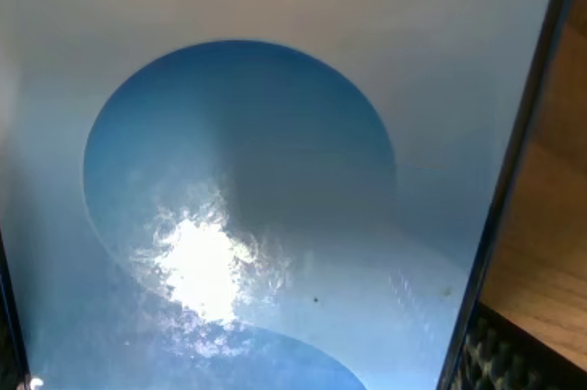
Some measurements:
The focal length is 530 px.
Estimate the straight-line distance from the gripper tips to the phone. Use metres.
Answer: Around 0.056 meters
